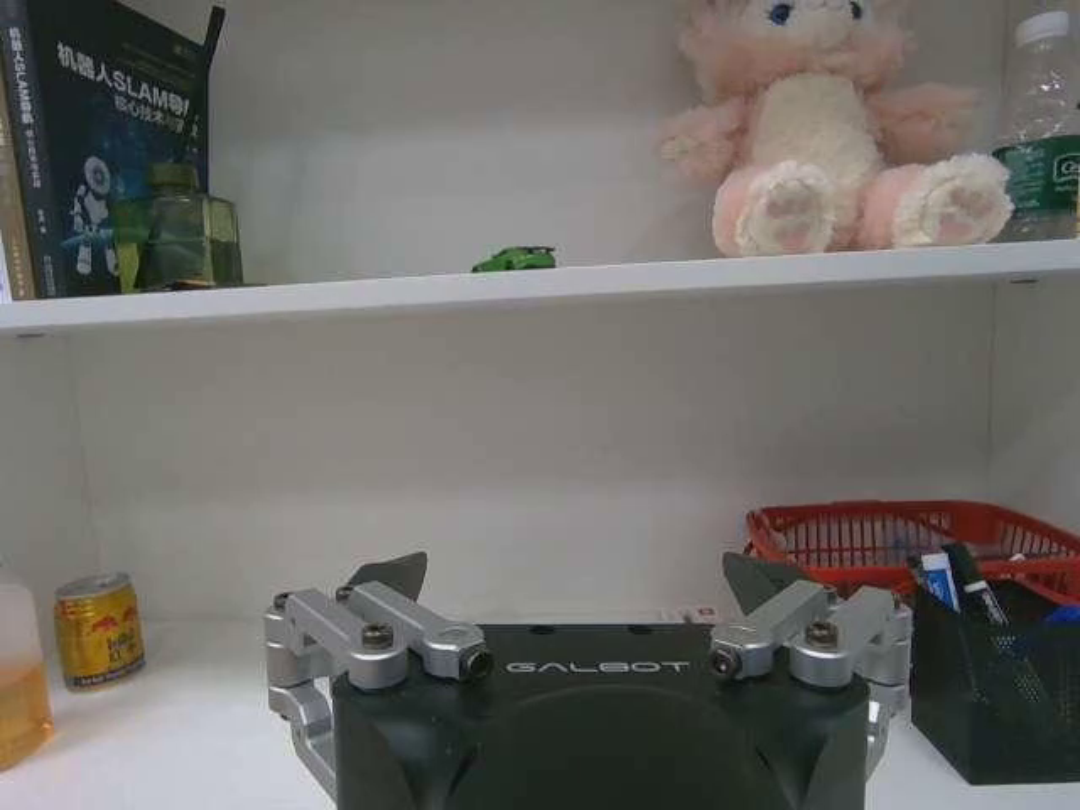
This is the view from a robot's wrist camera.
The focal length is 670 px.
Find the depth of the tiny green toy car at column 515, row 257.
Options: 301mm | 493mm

493mm

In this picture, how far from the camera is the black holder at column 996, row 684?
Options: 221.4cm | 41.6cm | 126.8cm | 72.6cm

41.6cm

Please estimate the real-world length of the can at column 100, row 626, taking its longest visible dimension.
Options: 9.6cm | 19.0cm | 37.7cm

9.6cm

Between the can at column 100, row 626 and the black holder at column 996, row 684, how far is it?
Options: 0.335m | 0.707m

0.707m

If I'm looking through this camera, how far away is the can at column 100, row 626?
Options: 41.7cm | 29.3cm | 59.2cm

59.2cm

